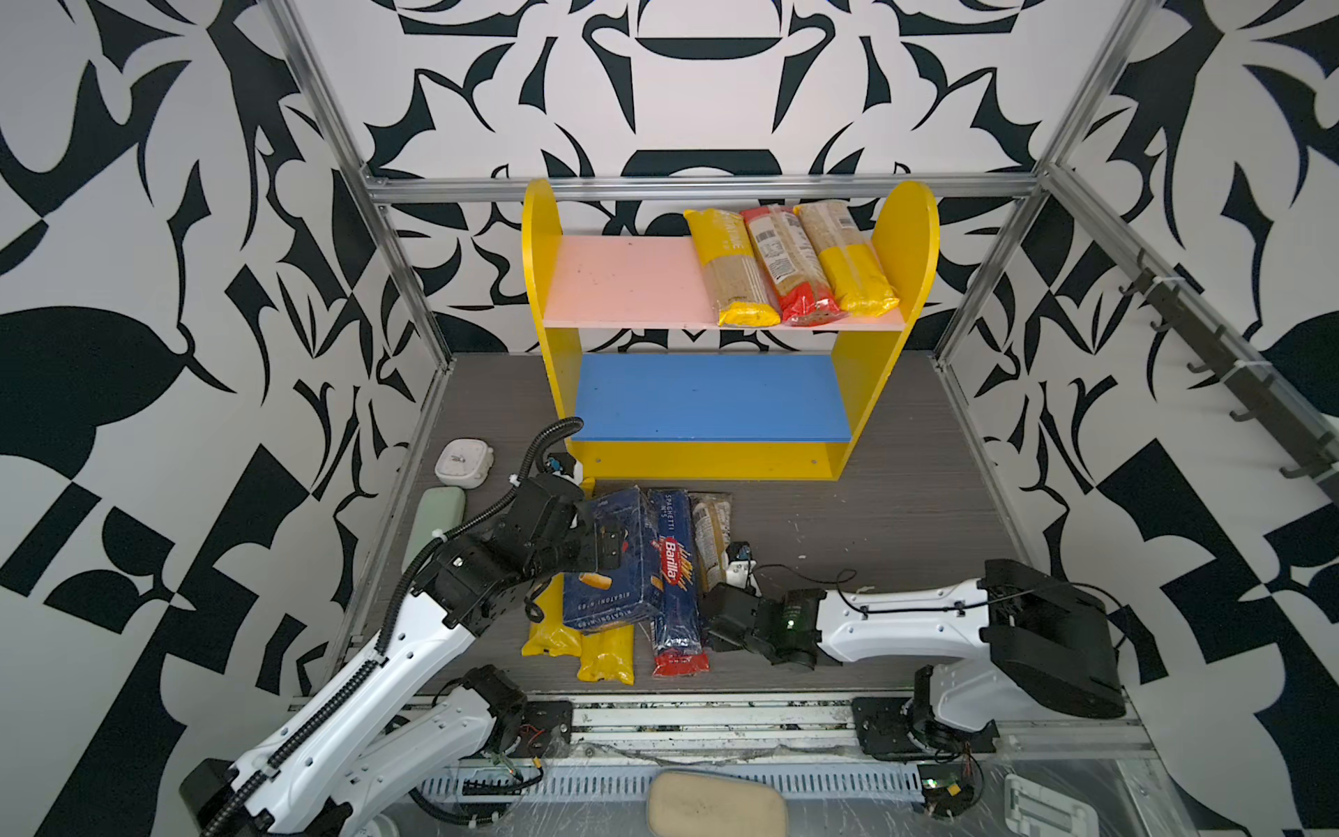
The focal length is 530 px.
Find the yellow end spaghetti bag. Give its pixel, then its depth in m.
(860, 280), 0.719 m
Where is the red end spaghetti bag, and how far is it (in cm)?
(793, 266), 72.9 cm
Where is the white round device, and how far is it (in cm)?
(462, 462), 100.1 cm
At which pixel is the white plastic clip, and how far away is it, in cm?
(1031, 809), 67.7 cm
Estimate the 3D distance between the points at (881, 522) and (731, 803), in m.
0.520
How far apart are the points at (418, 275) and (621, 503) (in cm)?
67.3
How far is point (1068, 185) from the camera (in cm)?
86.3
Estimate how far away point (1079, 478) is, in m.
0.870
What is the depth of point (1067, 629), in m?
0.464
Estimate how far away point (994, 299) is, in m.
1.101
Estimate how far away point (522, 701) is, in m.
0.679
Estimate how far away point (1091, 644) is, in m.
0.453
